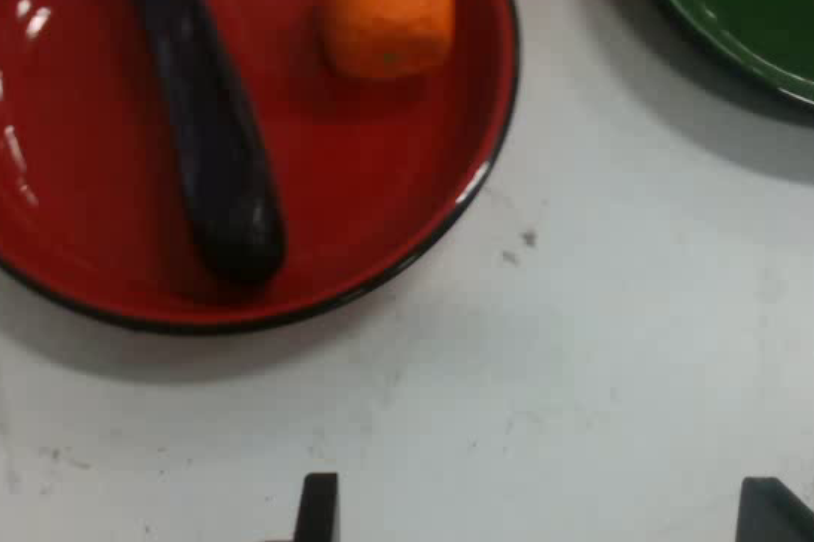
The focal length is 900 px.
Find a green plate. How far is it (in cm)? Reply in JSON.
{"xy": [789, 33], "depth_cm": 38.9}
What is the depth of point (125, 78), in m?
0.392
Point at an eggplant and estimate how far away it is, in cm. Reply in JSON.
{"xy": [232, 206], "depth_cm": 33.3}
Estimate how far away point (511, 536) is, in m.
0.341
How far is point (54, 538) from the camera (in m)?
0.344
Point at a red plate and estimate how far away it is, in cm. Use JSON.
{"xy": [48, 137], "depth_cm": 38.4}
